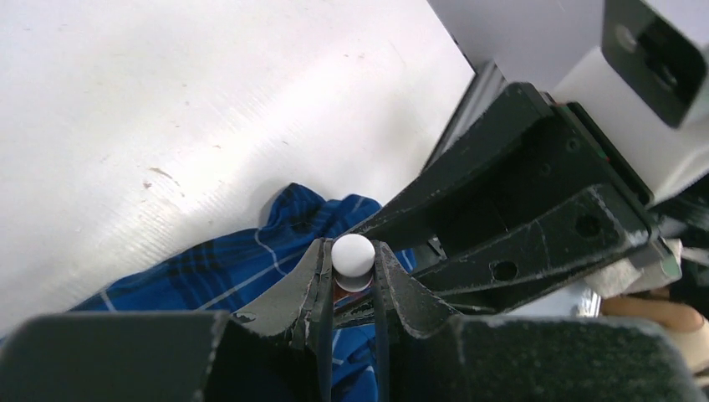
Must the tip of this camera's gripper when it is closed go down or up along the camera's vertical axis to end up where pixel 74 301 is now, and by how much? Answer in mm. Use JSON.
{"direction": "down", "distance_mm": 54}

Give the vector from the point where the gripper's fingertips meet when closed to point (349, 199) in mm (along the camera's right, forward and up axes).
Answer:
(-9, 230, 24)

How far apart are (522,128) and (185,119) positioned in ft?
0.977

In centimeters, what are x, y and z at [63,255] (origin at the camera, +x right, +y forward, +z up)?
(-21.9, 26.6, -3.7)

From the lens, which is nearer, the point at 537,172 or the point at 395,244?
the point at 537,172

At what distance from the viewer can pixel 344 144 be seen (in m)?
0.439

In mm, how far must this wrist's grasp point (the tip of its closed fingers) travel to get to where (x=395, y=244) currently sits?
42

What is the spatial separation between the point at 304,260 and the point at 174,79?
0.970 feet

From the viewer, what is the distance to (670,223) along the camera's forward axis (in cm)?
17.8

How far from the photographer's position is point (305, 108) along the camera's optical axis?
41.2 centimetres

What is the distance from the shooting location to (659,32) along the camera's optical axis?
4.02 inches

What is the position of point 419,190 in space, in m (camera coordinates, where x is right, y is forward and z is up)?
(0.027, 0.164, 0.006)

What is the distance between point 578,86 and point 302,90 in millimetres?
320

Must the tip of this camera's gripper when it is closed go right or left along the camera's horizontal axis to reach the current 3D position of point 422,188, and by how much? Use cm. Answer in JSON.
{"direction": "right", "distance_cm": 3.0}

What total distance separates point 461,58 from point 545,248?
57.2 cm

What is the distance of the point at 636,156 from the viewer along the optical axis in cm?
12.9

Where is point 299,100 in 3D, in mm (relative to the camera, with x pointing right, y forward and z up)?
(-67, 410, 118)

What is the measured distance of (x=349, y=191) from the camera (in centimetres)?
43.4

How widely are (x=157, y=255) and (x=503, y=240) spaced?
279 mm

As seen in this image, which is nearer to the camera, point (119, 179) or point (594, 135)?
point (594, 135)

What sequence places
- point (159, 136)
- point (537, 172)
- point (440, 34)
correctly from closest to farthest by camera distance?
point (537, 172)
point (159, 136)
point (440, 34)

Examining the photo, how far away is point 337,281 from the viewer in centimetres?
12.6

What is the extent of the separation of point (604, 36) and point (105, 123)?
338 millimetres

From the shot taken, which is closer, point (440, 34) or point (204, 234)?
point (204, 234)

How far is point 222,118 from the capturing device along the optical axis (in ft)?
1.158

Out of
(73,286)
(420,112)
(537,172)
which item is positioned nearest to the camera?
(537,172)

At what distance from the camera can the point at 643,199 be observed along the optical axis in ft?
0.418
